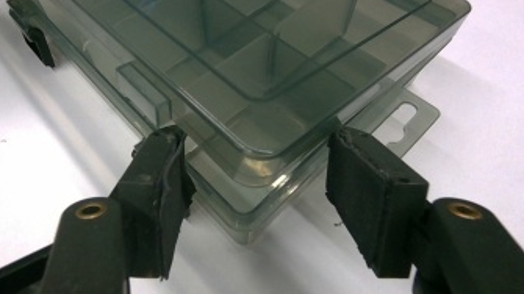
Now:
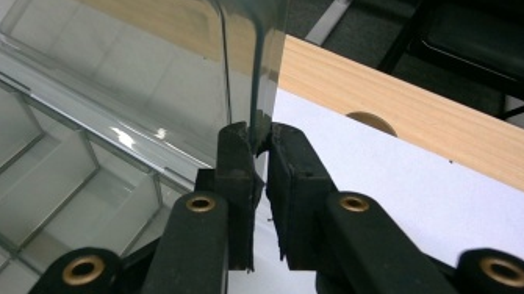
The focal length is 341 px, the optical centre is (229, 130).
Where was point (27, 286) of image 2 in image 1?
[216, 72]
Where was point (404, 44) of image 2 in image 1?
out of view
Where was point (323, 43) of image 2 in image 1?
hidden
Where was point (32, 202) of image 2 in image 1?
out of view
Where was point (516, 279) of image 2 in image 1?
on the gripper
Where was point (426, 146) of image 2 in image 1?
out of view
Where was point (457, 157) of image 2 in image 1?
out of view
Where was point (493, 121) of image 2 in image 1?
out of view
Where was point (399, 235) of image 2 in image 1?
on the gripper
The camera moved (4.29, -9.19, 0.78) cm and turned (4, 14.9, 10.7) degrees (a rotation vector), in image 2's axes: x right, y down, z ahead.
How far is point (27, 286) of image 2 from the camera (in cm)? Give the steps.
Match in image 1: (216, 72)
Lens distortion: small
With the camera's turn undone = (216, 72) rotated by (-4, -14.9, -10.7) degrees = (116, 106)
Parallax in y = 106 - 286 = -180 px
Pixels from centre = 106 - 130 = -24 px
Depth = (focal length * move down - pixels from centre * move ahead) / parallax = (341 * (-9.19) - (-24) * 0.78) / (-180) = (-3133.79 - (-18.72)) / (-180) = -3115.07 / (-180) = 17.3 cm
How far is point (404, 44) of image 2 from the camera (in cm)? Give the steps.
Match in image 1: out of view, so can't triangulate
Estimated depth ~ 81.4 cm
